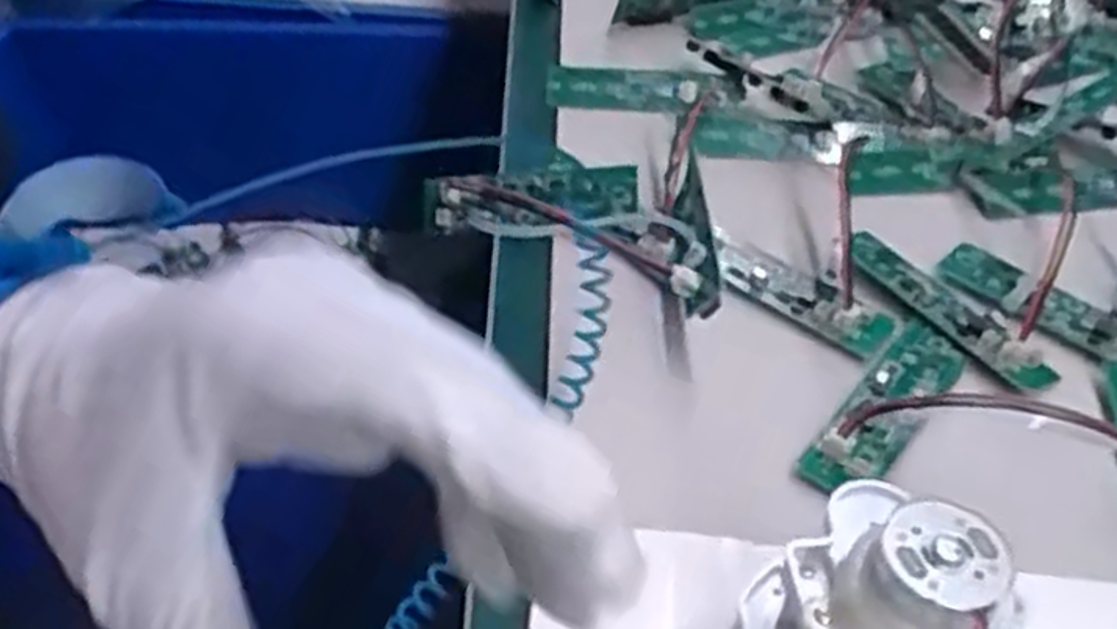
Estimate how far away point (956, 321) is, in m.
0.369
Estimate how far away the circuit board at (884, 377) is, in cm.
34.1
